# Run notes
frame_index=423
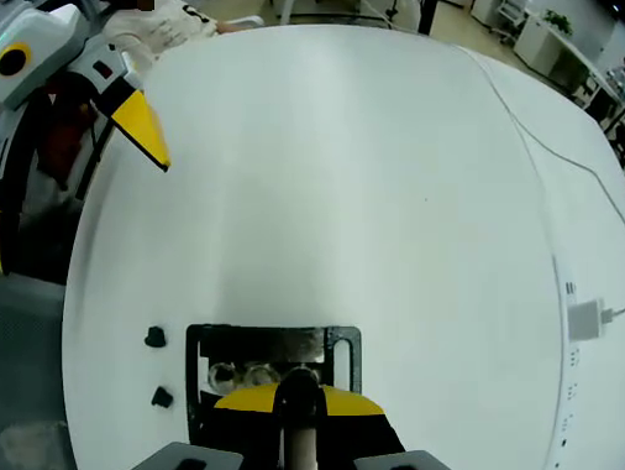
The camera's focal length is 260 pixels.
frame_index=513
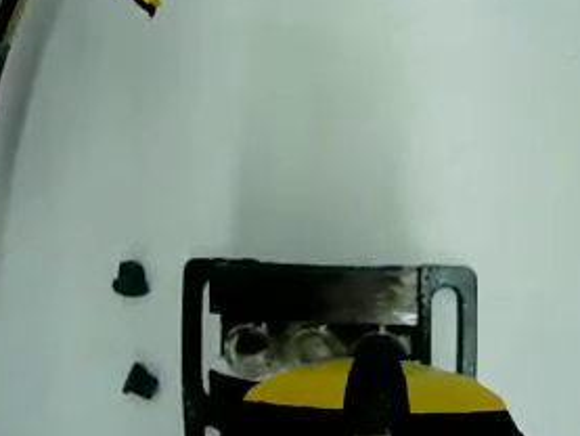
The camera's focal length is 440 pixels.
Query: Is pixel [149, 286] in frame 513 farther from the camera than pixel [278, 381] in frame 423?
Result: Yes
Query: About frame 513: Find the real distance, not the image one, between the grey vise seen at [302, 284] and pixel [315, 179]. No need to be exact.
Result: ~0.07 m
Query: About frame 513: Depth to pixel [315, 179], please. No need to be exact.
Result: ~0.21 m
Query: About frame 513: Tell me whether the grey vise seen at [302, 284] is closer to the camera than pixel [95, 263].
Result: Yes
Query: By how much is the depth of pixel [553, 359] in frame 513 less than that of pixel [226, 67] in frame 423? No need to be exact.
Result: 0.14 m
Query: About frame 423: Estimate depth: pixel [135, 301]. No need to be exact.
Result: ~0.19 m
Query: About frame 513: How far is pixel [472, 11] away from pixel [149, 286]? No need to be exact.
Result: ~0.23 m
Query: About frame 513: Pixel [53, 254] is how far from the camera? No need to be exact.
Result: ~0.24 m
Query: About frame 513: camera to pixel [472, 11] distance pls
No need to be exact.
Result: ~0.21 m
